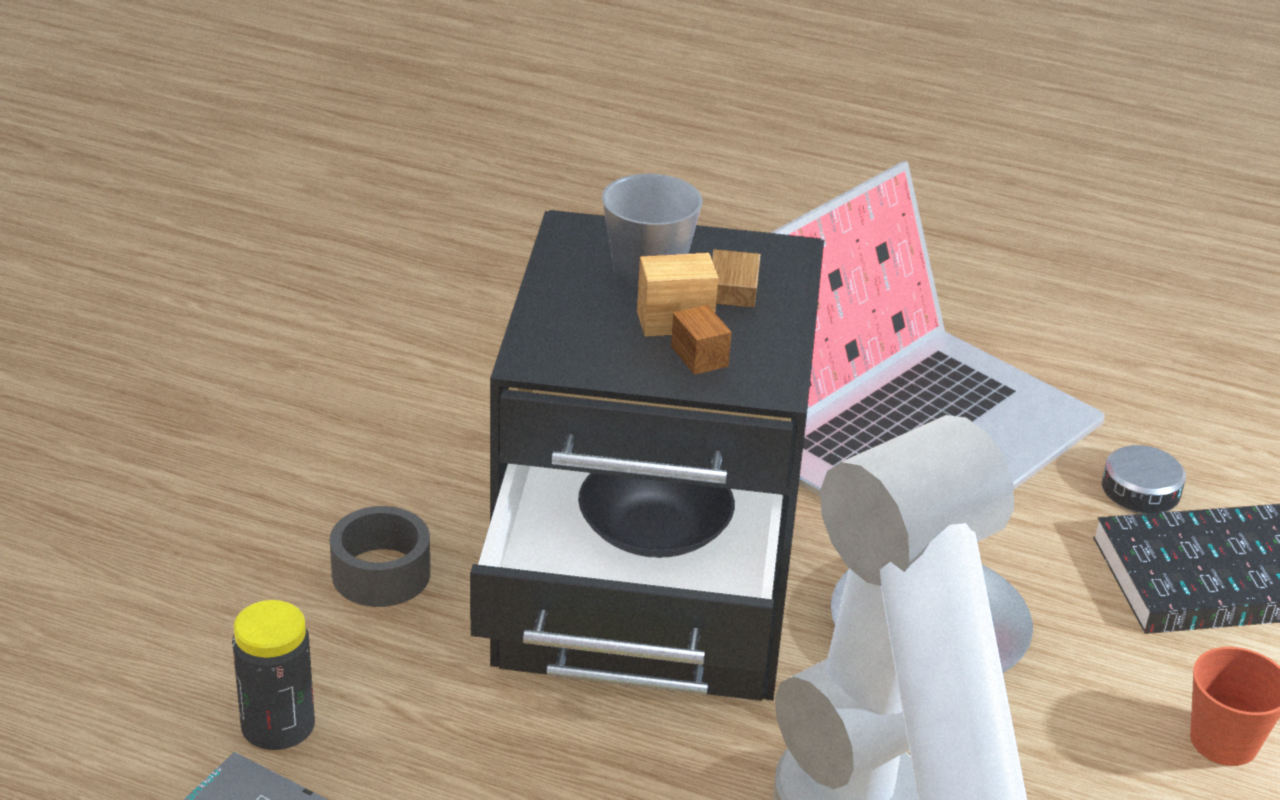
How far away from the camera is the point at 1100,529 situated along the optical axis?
2.073 metres

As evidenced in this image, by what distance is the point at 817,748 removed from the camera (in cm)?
167.1

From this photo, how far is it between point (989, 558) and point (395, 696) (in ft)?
2.074

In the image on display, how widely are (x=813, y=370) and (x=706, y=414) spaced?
1.824 ft

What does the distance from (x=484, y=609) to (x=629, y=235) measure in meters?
0.366

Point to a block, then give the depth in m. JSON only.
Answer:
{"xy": [673, 289], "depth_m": 1.732}

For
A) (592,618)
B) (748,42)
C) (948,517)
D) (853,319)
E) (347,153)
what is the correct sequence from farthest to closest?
(748,42) → (347,153) → (853,319) → (592,618) → (948,517)

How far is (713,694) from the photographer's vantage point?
73.26 inches

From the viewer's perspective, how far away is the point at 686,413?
5.522ft

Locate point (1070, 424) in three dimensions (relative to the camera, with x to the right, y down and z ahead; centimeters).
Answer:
(48.3, 2.7, 223.1)

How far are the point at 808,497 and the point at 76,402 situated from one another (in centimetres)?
81.4

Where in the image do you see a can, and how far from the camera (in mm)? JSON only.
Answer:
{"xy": [1143, 479], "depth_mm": 2117}

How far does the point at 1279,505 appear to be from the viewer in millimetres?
2103

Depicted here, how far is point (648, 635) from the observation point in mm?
1646

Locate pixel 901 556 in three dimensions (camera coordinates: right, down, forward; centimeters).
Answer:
(19.5, 11.7, 148.5)

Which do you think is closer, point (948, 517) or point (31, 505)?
point (948, 517)

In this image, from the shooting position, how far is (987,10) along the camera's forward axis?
3143 millimetres

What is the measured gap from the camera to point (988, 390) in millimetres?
2276

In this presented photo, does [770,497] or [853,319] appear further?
[853,319]
